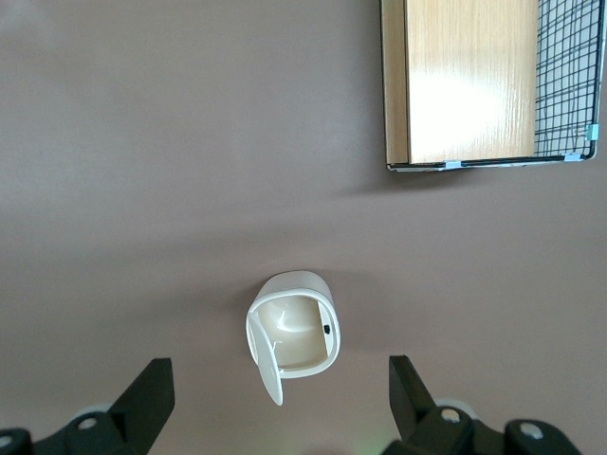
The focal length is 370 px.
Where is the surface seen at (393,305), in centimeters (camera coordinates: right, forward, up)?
(15.2, 65.2, -13.8)

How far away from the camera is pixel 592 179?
0.609 m

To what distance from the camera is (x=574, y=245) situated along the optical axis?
0.628 meters

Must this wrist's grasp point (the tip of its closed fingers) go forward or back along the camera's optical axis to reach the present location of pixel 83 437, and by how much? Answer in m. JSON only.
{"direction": "back", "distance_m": 0.066}

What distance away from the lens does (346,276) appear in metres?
0.644

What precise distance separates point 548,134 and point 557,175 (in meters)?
0.224

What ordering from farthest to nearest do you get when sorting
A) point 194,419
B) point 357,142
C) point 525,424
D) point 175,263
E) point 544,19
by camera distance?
point 194,419 > point 175,263 > point 357,142 > point 544,19 > point 525,424

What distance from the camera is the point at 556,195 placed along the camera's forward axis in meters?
0.614

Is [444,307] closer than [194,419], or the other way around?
[444,307]

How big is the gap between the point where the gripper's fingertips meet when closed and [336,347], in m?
0.397

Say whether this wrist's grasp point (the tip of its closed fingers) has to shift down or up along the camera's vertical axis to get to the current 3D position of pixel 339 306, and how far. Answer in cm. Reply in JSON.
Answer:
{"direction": "down", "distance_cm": 8.7}

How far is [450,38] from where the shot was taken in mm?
442

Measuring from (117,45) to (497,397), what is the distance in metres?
0.910

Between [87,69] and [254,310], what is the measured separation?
48.1 cm

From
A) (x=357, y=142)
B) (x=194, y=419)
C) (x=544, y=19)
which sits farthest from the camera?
(x=194, y=419)

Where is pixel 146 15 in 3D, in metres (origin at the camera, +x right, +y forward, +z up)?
(-0.258, 0.580, 0.341)

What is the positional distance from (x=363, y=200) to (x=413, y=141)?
17.8cm

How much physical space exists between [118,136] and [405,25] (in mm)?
480

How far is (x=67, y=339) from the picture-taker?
2.213ft

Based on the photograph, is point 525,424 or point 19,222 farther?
point 19,222

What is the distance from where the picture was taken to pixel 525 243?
2.062 ft

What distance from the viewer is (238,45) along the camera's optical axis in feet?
1.920

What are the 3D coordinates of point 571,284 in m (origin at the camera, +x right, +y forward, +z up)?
(0.466, 0.639, -0.100)

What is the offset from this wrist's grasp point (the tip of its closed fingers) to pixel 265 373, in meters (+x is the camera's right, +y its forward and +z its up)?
(-0.051, 0.365, -0.154)

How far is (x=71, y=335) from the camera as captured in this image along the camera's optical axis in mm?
673

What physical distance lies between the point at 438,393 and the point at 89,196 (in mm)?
724
